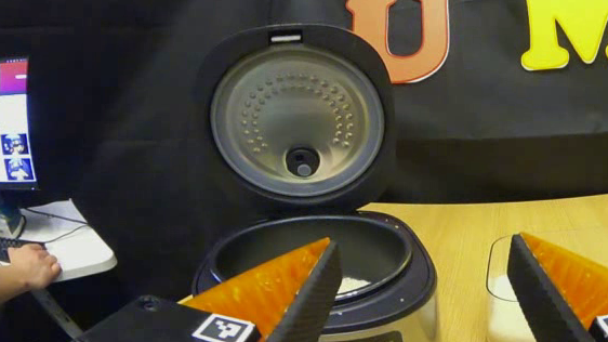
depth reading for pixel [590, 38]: 18.0in.
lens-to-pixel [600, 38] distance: 17.4in.
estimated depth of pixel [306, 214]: 16.3in.
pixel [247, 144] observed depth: 15.5in.
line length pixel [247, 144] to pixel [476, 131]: 21.4in.
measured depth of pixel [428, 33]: 27.8in.
